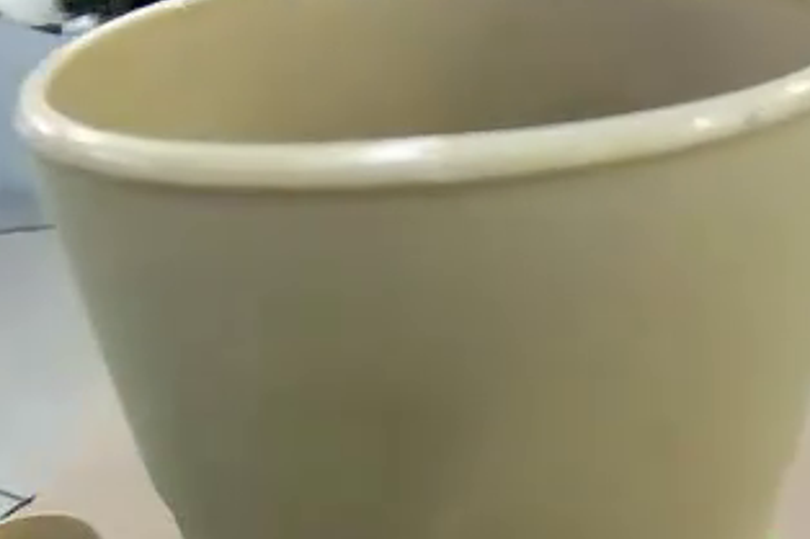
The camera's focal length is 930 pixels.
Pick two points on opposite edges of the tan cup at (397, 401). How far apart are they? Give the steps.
True size ≈ 6.1 cm
Edge pixels: (122, 401), (806, 401)
Apparent size = 806 − 122 = 684 px
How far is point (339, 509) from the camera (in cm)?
7.1
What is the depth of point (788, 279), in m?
0.069
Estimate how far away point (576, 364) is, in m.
0.064
